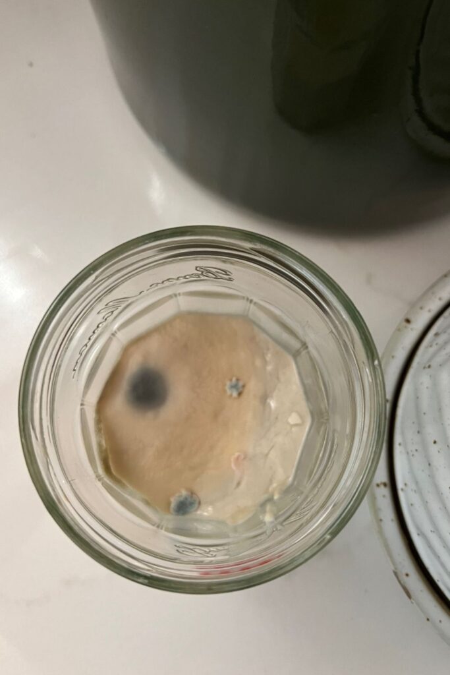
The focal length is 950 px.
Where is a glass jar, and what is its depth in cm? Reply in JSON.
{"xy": [151, 302], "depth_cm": 23.7}
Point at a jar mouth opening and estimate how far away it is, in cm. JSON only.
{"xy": [159, 260], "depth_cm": 22.6}
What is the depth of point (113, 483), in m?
0.23
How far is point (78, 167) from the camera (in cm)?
25.3
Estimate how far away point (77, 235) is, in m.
0.25
